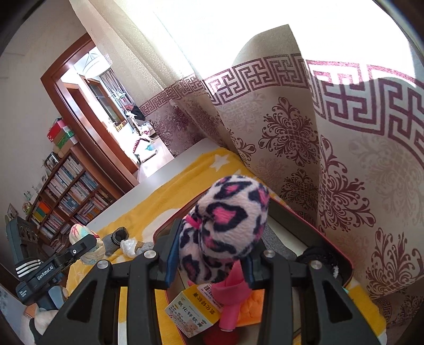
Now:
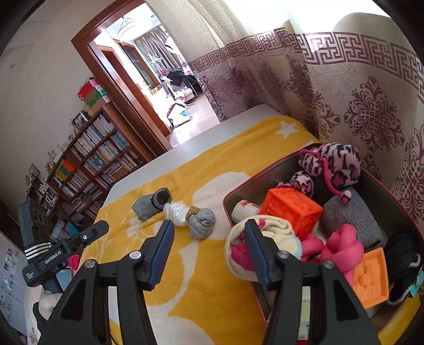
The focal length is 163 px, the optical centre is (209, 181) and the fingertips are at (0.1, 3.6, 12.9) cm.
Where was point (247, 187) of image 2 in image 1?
[173, 221]
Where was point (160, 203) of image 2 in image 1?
[118, 240]
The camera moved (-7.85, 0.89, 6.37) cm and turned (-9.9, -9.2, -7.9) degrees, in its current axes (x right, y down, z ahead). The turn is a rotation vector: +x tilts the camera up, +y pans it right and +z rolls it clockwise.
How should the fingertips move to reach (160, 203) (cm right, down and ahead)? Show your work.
Match in image 1: (118, 240)
Lens distortion: too large to triangulate
Estimated depth ≈ 33.7 cm
Right of the camera ≈ -10.5 cm
Down from the camera ≈ 4.7 cm
Offset = (right, down, depth) − fingertips = (-10.5, 4.7, 33.7) − (0.1, 3.6, 12.9) = (-10.6, 1.1, 20.8) cm
Between the fingers? no
